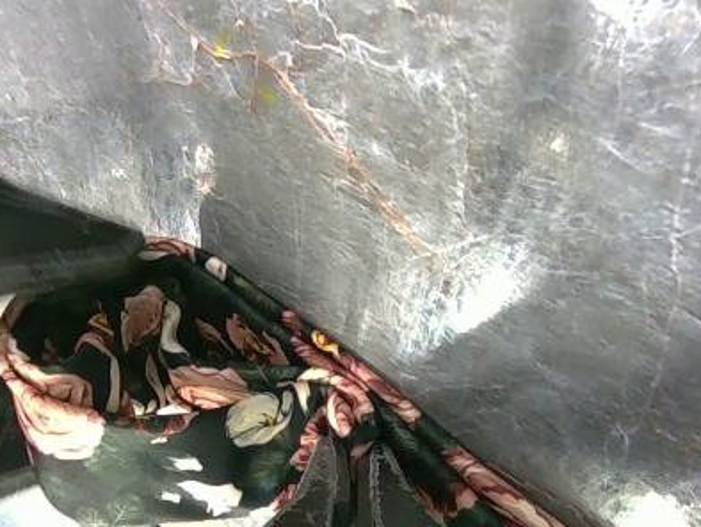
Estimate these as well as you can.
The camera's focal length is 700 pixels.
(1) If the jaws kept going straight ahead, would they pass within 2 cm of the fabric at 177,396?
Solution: no
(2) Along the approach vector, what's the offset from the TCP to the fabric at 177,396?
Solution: Close to 0.6 cm.
